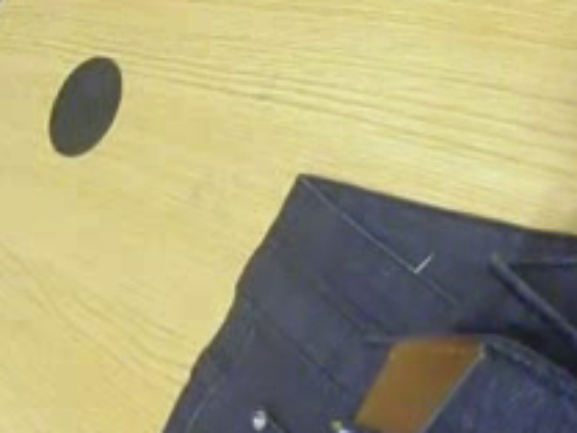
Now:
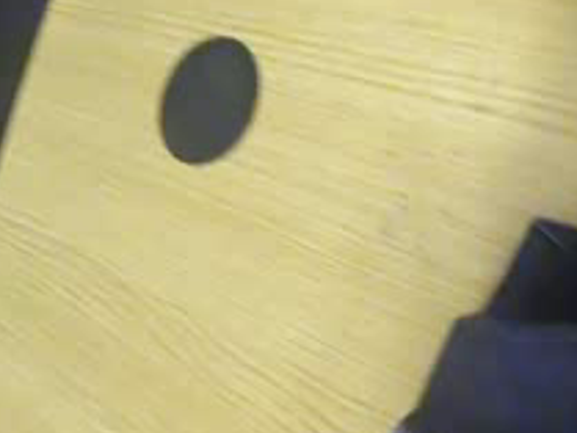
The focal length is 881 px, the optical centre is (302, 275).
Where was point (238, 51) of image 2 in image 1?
[111, 66]
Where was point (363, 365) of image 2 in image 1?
[176, 302]
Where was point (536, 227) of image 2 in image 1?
[301, 180]
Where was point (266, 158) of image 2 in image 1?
[124, 147]
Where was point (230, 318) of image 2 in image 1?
[86, 274]
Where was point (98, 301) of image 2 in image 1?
out of view
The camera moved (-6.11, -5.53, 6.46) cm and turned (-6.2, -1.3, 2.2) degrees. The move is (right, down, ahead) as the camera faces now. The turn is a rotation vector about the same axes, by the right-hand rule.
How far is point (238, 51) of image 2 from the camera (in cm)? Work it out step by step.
Same point in image 1: (111, 66)
Lens distortion: too large to triangulate
Estimated depth: about 32.2 cm
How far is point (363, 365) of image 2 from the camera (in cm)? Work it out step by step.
Same point in image 1: (176, 302)
Lens distortion: too large to triangulate
Estimated depth: about 27.6 cm
